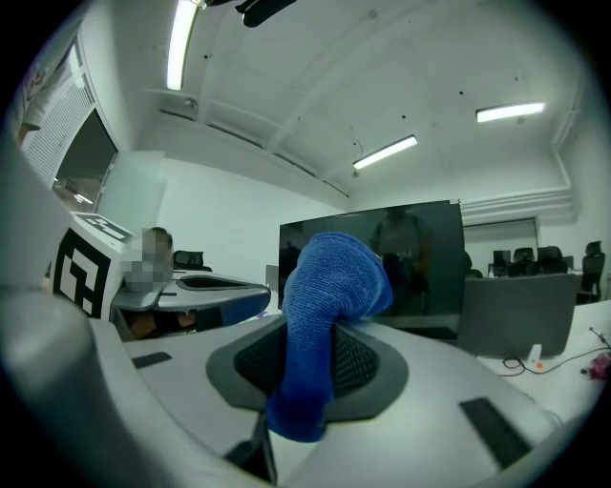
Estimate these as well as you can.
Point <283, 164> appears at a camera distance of 2.85m.
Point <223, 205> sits 2.03m from the camera.
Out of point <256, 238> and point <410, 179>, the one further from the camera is point <410, 179>.
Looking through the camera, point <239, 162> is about 2.25m away.
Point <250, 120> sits 2.07m from the camera.
